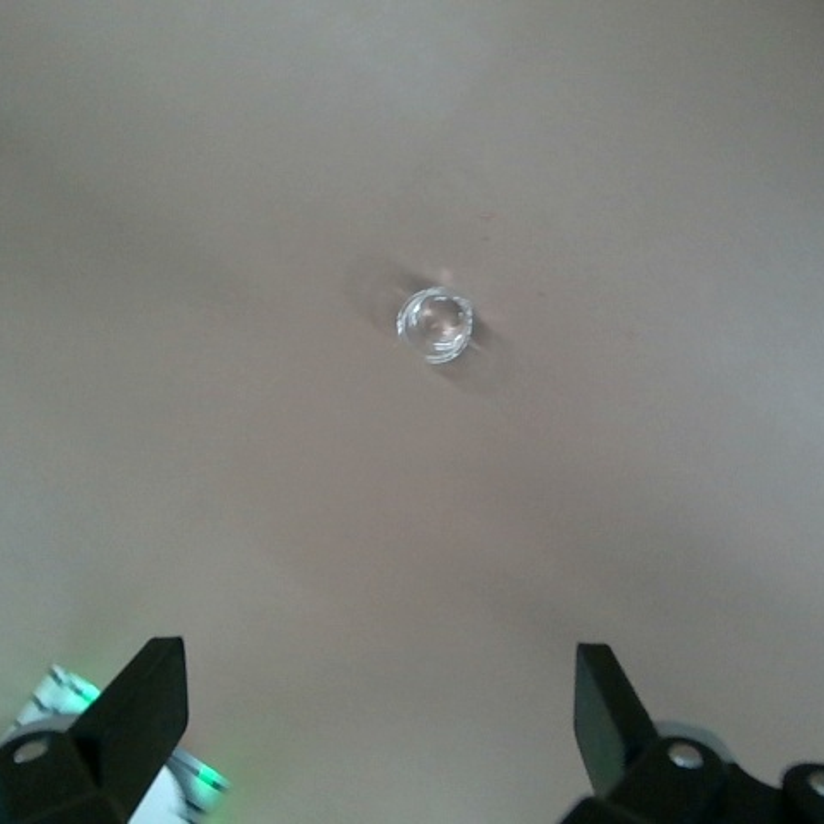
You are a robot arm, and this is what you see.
**Question:** Can you estimate how wide the cup at column 436, row 323 actually is?
**Answer:** 5.5cm

